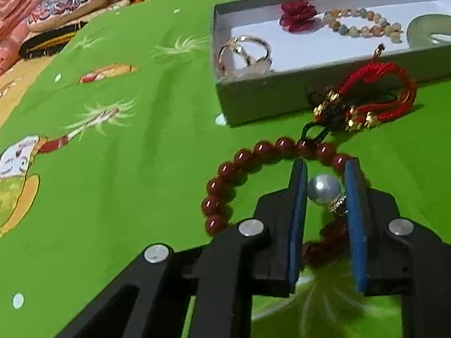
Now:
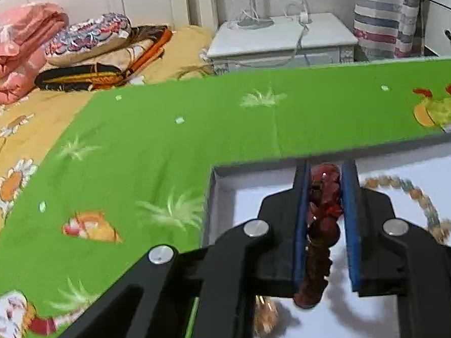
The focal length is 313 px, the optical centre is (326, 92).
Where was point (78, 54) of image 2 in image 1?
[61, 16]
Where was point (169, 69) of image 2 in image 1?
hidden
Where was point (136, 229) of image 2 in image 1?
[149, 61]
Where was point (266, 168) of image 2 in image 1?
[255, 4]
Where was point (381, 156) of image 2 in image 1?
out of view
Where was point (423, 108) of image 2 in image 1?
out of view
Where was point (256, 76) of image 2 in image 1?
out of view
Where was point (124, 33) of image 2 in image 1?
out of view
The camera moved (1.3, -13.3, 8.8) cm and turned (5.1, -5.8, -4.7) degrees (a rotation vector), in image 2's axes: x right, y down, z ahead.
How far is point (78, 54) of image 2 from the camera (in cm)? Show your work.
In image 1: (61, 16)
Lens distortion: too large to triangulate
Depth ≈ 78.6 cm
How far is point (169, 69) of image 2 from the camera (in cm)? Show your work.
In image 1: hidden, so can't triangulate
Depth ≈ 92.3 cm
